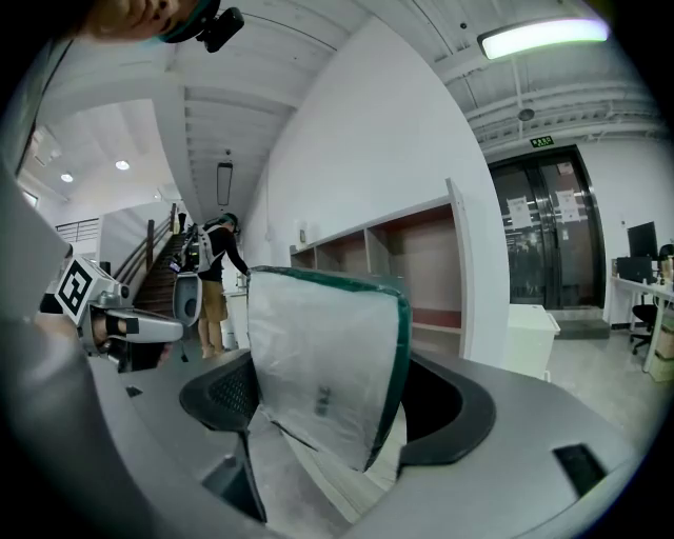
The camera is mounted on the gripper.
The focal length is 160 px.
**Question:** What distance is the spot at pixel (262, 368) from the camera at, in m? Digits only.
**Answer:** 0.072

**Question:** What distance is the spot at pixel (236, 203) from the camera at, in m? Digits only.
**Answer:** 2.931

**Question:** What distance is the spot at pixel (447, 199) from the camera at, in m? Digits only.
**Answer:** 0.286

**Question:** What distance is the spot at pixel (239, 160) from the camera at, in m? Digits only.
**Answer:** 1.803

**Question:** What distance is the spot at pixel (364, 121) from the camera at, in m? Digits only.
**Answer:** 0.568

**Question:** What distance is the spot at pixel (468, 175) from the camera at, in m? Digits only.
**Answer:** 0.328

